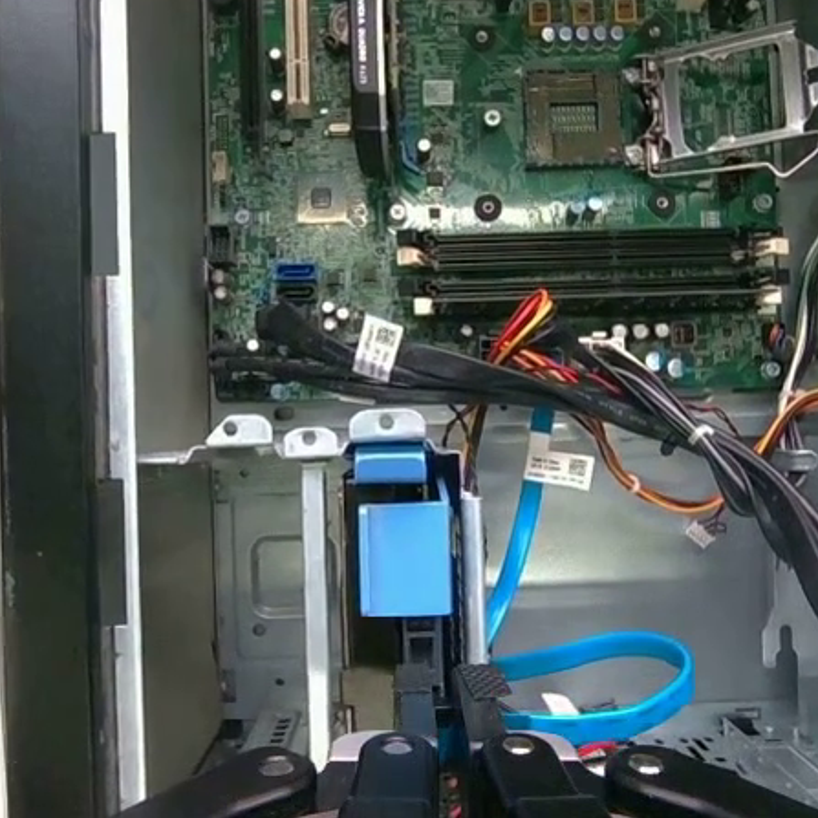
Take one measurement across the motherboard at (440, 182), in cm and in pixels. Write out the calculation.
Physical size ≈ 24.1 cm
Opposite edges: (209, 182), (774, 182)
Size in the image = 774 − 209 = 565 px
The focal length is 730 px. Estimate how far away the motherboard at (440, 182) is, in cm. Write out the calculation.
Depth = focal length × physical size ÷ size in the image = 730 × 24.1 ÷ 565 = 31.1 cm
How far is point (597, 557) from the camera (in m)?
0.323
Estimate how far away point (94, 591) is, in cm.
15.4
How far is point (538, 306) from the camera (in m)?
0.248
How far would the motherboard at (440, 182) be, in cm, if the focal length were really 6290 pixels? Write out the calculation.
Depth = focal length × physical size ÷ size in the image = 6290 × 24.1 ÷ 565 = 268.3 cm
